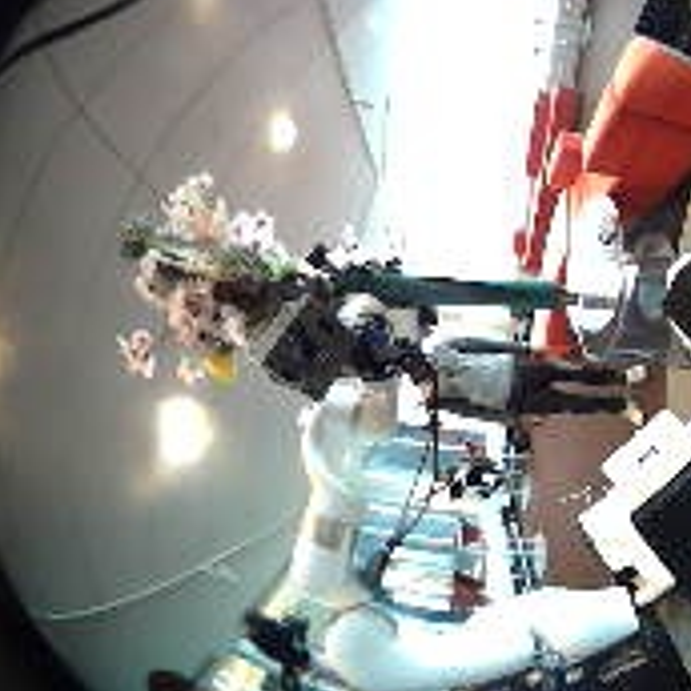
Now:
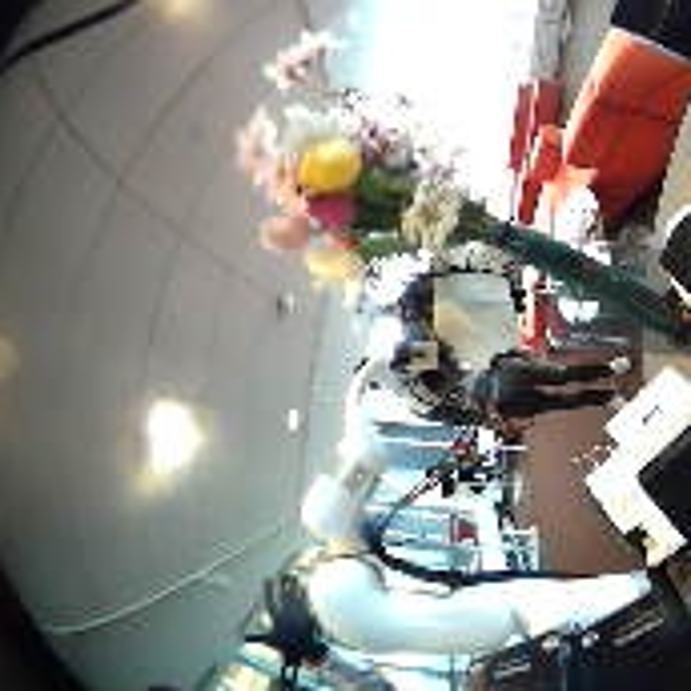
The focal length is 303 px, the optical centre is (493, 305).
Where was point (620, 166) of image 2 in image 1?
[644, 174]
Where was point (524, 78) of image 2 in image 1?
[544, 84]
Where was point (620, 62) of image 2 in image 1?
[643, 71]
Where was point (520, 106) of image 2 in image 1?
[539, 112]
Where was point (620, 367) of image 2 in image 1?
[636, 376]
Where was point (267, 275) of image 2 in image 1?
hidden
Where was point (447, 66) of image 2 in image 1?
[467, 70]
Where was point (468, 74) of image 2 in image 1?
[487, 78]
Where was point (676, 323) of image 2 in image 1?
moved
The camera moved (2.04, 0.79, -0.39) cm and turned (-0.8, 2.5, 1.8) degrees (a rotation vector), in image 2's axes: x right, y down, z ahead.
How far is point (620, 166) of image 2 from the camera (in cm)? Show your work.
Match in image 1: (644, 174)
Lens distortion: too large to triangulate
Depth by eye ≈ 157.9 cm
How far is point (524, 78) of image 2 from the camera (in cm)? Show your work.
Match in image 1: (544, 84)
Lens distortion: too large to triangulate
Depth by eye ≈ 432.1 cm
